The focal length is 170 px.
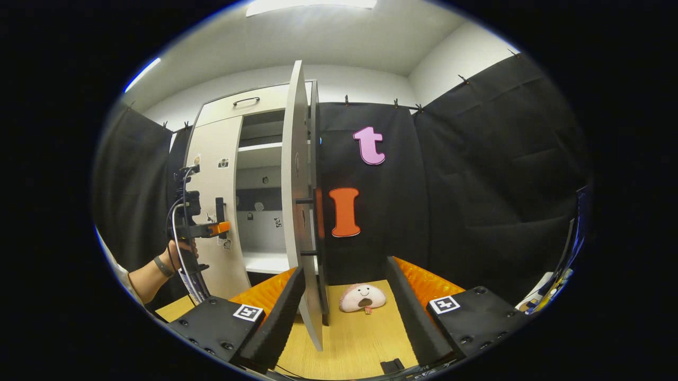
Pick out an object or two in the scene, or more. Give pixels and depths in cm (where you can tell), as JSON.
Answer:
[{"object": "wooden floor", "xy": [365, 338]}, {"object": "small plush toy", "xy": [363, 297], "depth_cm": 44.1}, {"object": "cabinet", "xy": [233, 114], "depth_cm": 33.3}]

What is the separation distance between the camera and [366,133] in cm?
71.7

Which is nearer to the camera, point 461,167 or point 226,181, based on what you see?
point 226,181

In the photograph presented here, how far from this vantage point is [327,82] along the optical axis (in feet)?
3.331

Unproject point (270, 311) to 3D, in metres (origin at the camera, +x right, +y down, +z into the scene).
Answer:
(-0.040, 0.076, 0.069)

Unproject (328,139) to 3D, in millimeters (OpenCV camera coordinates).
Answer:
(-51, -266, 693)

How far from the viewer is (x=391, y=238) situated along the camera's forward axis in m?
0.678

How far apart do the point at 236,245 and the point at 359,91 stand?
127.0cm

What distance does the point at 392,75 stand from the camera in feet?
3.658

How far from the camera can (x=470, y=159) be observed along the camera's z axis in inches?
19.84

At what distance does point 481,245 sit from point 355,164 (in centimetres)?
62.6

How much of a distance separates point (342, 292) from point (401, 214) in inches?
17.37

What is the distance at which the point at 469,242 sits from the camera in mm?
489

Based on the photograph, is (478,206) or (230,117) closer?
(230,117)

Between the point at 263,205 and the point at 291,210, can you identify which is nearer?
the point at 291,210

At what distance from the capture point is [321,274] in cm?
33.8

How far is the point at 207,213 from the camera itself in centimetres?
29.8

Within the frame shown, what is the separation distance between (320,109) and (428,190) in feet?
2.189
